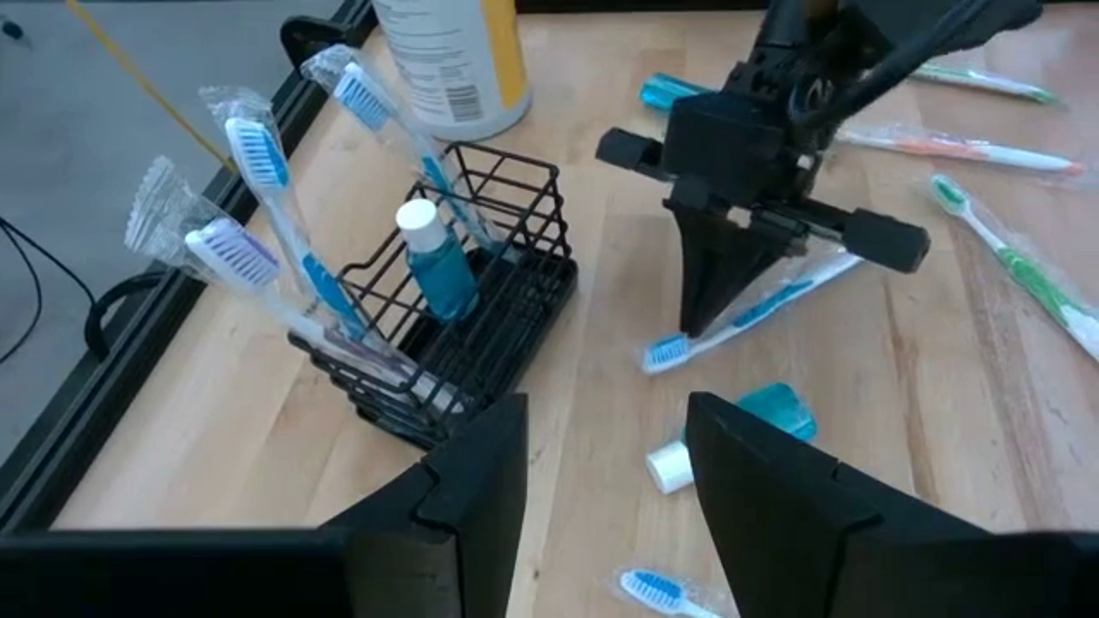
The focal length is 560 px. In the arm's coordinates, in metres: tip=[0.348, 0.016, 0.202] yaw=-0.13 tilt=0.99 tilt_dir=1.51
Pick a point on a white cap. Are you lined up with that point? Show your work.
White cap: at (418, 222)
Going straight down, the gripper lands at: (618, 601)
Gap right in the picture ~ -0.093 m
Gap up in the picture ~ 0.165 m
Picture right, in the arm's axes = (cos(yaw), sin(yaw)) = (cos(-0.13), sin(-0.13)) = (0.992, -0.130)
Picture up, in the arm's axes = (-sin(yaw), cos(yaw)) = (0.130, 0.992)
Move = gap right * picture right + gap up * picture up = -0.093 * (0.992, -0.130) + 0.165 * (0.130, 0.992) = (-0.071, 0.176) m
New position = tip + move = (0.348, 0.016) + (-0.071, 0.176) = (0.277, 0.192) m
Distance to move = sqrt((-0.071)**2 + 0.176**2) = 0.190 m
Lined up (within 0.02 m)? 0.190 >= 0.02, so no
